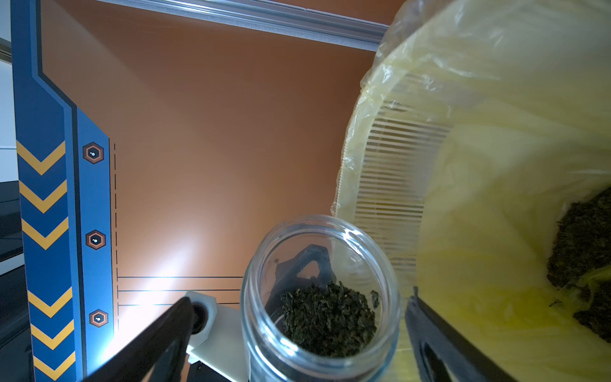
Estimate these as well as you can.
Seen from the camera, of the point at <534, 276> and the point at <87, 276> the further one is the point at <87, 276>.
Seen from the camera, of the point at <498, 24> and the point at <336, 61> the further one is the point at <336, 61>.
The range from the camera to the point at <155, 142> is 20.7 in.
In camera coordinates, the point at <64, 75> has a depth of 19.0 in.
